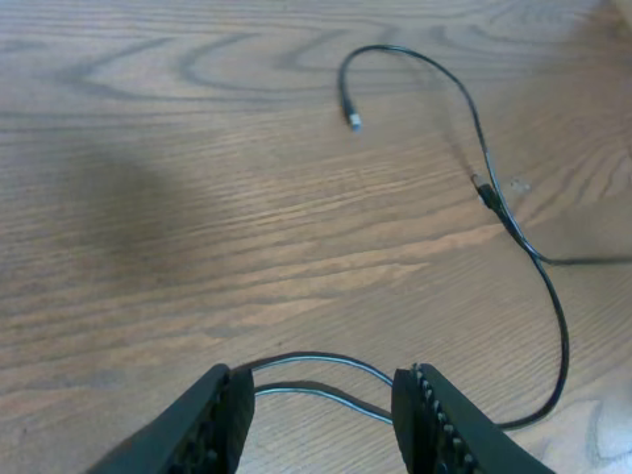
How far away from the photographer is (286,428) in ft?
0.99

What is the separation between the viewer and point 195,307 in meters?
0.31

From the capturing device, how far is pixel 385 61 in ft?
1.61

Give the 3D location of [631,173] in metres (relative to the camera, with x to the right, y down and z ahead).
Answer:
(0.426, -0.086, 0.565)

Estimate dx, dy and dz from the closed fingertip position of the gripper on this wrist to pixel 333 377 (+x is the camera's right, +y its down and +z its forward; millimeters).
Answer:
(13, 73, 230)

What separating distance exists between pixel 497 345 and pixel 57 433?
1.134 feet

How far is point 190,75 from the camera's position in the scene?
0.39 metres

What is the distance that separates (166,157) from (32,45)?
0.15 m

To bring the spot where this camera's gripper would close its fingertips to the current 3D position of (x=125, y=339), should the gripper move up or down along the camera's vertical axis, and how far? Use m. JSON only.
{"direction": "down", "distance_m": 0.035}

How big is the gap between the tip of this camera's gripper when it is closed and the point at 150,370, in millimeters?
229

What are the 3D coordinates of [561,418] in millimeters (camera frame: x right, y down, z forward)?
(221, 163, 377)

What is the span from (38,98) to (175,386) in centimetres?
24.9

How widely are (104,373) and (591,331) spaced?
447 mm

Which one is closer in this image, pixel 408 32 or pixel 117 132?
pixel 117 132

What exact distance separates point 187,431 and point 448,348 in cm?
33.6

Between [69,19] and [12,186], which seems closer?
[12,186]

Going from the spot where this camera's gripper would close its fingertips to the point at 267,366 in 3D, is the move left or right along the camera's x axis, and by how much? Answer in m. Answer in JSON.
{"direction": "left", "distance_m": 0.036}

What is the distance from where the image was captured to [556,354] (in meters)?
0.40

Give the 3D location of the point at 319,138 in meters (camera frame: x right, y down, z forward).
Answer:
(0.003, -0.094, 0.413)

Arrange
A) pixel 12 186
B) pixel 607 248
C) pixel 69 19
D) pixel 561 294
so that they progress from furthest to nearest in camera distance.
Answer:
pixel 607 248
pixel 561 294
pixel 69 19
pixel 12 186

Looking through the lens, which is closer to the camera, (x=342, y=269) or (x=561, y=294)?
(x=342, y=269)

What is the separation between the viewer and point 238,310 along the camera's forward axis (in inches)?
12.71

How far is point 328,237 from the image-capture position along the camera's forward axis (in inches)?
14.70

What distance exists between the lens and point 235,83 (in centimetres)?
40.7

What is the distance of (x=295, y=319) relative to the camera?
1.096 feet

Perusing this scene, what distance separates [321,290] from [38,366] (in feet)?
0.66

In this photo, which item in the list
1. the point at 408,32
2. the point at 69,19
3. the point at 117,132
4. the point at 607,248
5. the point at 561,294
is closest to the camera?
the point at 117,132
